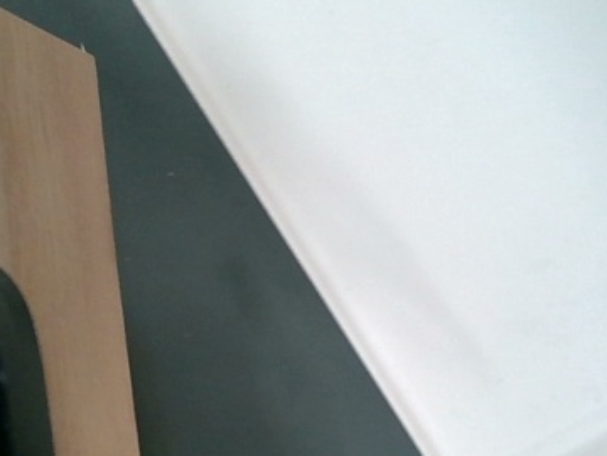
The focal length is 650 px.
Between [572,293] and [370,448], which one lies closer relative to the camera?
[572,293]

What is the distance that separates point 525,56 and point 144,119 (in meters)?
0.214

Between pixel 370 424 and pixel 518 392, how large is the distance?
0.084m

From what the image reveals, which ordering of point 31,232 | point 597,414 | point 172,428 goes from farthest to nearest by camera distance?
point 172,428 > point 597,414 > point 31,232

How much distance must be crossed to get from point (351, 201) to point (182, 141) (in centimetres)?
10.6

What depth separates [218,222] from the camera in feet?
1.248

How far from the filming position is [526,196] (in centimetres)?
33.8

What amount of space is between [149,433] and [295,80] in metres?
0.229

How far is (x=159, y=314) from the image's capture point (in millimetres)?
391

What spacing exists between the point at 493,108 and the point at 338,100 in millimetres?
82

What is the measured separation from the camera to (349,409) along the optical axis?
364 millimetres

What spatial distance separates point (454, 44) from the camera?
1.136 ft

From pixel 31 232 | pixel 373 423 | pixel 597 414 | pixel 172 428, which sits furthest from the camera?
pixel 172 428

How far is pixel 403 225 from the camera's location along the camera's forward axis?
13.88 inches

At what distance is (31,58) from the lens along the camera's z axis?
0.682 ft

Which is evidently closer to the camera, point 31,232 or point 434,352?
point 31,232

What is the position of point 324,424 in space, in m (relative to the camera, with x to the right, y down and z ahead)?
(0.012, 0.114, 0.368)

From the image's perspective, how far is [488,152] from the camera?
0.343 m

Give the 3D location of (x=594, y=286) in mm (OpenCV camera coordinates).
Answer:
(150, 30, 331)

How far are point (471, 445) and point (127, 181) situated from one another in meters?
0.250

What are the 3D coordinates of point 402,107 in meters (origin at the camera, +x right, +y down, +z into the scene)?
(0.052, -0.063, 0.352)

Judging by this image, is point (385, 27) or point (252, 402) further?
point (252, 402)

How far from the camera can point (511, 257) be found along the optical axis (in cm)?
34.0
